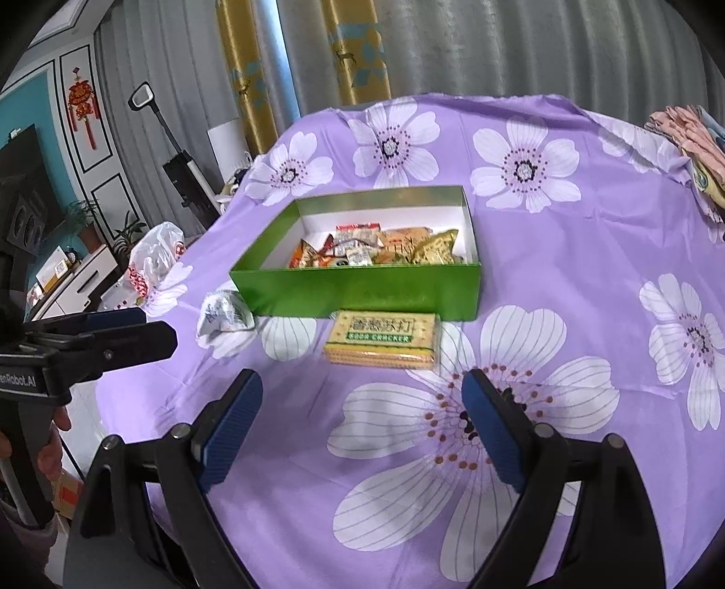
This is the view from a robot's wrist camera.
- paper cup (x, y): No paper cup in this image
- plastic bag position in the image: <154, 259>
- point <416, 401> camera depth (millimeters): 214
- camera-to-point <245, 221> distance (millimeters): 577
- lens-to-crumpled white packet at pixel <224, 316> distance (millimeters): 311
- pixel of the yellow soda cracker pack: <382, 339>
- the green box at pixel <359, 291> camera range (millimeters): 272
